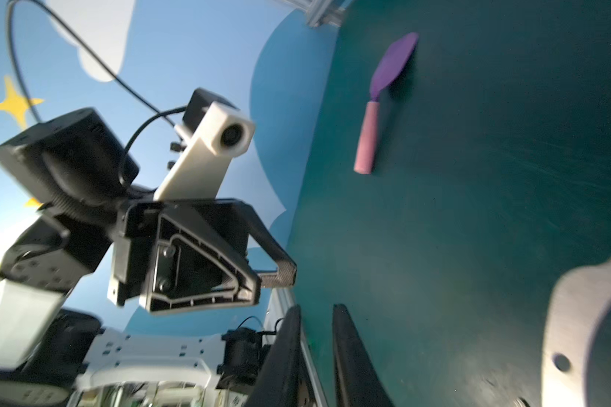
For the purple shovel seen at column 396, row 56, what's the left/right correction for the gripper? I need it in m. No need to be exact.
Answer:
My estimate is 0.12 m right.
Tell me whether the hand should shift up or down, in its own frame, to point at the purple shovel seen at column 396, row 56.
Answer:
You'd move up.
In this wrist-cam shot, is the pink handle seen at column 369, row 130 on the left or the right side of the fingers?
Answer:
Right, as far as I can tell.
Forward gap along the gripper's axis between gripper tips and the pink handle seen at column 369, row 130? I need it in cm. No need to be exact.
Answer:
29 cm along the approach axis.
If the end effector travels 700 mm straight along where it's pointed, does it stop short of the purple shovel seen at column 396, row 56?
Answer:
No.
